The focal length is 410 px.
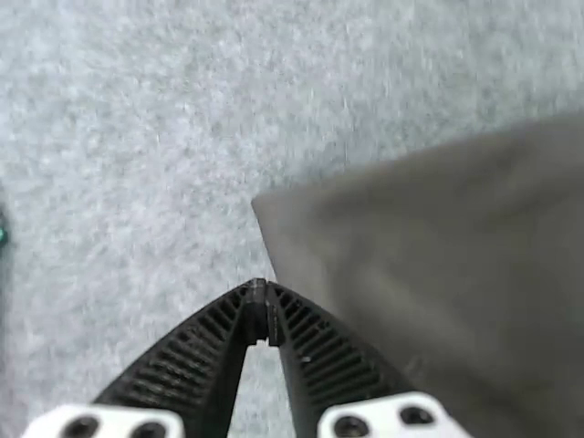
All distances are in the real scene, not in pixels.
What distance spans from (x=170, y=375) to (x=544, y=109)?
180 millimetres

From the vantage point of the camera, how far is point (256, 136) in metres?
0.182

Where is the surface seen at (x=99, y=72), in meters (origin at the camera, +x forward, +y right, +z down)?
(0.182, -0.080, -0.062)

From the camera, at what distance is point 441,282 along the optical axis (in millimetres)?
176

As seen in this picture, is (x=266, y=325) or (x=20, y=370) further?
(x=20, y=370)

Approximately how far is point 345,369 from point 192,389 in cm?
3.1

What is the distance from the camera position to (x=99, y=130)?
18.4 cm

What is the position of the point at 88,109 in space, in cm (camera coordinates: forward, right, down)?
(18.3, -8.5, -4.7)

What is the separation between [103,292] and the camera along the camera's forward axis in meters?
0.188

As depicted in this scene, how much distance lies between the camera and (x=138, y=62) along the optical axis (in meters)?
0.181

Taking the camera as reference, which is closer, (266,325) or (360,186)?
(266,325)

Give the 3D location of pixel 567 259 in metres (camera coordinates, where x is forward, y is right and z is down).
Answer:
(0.170, 0.117, 0.018)

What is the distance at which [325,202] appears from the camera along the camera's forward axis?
0.178 metres

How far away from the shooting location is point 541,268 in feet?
0.565

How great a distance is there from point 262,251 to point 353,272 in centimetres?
4.1

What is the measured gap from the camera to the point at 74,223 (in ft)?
0.613

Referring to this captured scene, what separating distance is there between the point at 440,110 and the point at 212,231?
0.368ft

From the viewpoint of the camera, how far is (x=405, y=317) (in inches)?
6.96

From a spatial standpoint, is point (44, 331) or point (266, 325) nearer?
point (266, 325)

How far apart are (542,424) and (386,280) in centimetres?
8.7

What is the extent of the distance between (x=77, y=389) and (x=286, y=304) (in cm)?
13.5
